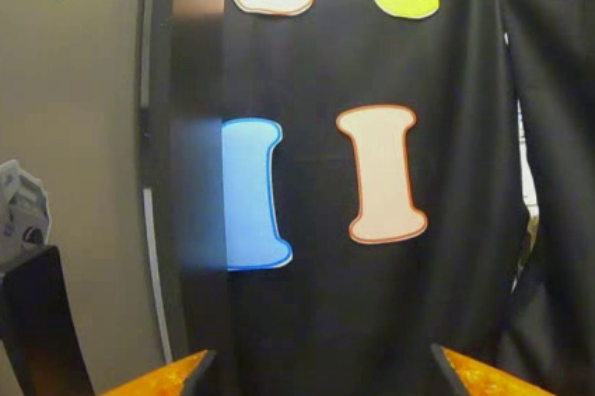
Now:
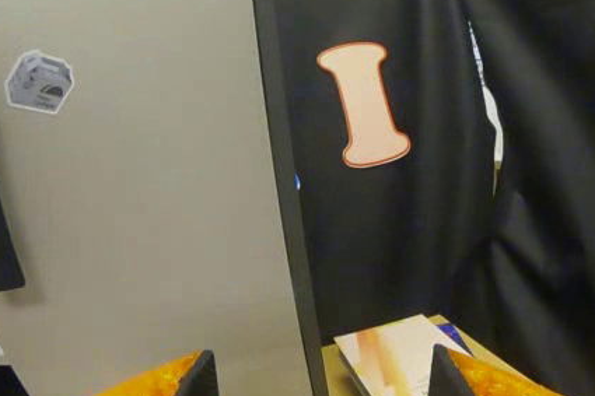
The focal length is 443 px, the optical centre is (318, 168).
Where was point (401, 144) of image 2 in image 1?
[417, 222]
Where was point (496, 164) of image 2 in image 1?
[524, 252]
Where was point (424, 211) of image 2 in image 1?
[433, 298]
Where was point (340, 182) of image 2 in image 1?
[340, 258]
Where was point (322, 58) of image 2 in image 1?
[342, 119]
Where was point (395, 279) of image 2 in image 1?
[386, 367]
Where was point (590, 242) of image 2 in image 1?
out of view
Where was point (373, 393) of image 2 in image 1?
out of view
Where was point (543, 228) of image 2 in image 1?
[558, 328]
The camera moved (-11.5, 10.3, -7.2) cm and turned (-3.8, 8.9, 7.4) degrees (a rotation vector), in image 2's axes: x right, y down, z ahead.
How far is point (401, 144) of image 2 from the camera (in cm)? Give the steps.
In image 1: (417, 222)
Lens distortion: too large to triangulate
Estimated depth ≈ 100.5 cm
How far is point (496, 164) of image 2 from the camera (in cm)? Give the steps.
In image 1: (524, 252)
Lens distortion: too large to triangulate
Estimated depth ≈ 108.3 cm
